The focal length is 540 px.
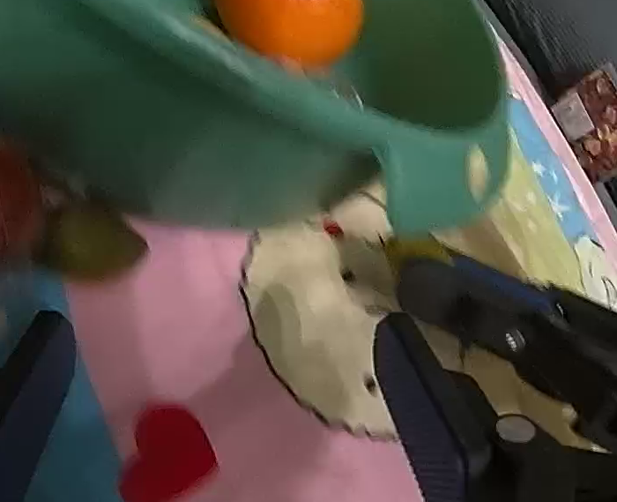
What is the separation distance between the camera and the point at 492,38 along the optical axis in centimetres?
18.2

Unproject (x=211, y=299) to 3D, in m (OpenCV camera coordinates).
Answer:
(-0.027, 0.014, 0.149)

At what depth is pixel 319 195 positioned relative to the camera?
125mm

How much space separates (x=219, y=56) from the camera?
7.7cm

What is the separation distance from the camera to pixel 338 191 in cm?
12.5

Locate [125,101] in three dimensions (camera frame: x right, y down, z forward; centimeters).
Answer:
(-3.2, -2.6, 9.0)

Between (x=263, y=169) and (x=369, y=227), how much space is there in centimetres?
10.5

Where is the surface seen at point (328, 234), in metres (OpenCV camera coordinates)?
(0.007, -0.006, 0.190)

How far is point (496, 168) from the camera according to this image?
13.2 centimetres

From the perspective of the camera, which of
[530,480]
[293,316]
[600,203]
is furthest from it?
[600,203]

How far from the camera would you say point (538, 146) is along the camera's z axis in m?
0.426

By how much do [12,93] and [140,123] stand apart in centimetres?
3.1

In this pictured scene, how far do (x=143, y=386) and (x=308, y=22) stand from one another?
137mm

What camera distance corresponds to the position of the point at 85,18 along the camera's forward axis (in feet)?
0.245

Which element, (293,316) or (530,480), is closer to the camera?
(530,480)

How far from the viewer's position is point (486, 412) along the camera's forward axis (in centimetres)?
8.6

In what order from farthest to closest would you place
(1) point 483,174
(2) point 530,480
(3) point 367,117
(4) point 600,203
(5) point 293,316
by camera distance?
(4) point 600,203 > (5) point 293,316 > (1) point 483,174 > (3) point 367,117 > (2) point 530,480

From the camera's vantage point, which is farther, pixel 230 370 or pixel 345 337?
pixel 345 337

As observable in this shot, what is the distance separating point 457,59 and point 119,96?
0.467 ft

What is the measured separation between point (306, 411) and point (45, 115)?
0.344 ft

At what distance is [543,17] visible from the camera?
25.47 inches

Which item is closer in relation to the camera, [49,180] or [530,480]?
[530,480]

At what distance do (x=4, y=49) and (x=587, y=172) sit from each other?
2.231ft
